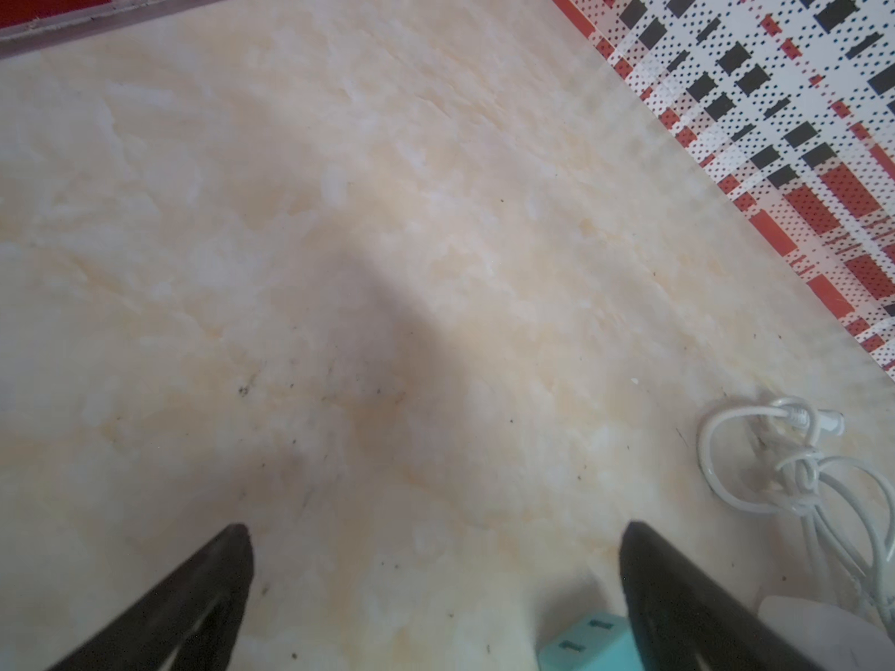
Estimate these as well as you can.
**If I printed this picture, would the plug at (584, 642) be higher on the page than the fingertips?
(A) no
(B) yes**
A

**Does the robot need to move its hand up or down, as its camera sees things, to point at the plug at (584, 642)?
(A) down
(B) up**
A

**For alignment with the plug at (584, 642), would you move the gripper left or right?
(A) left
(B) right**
B

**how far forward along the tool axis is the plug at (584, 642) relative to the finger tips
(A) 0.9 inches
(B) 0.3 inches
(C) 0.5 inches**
A

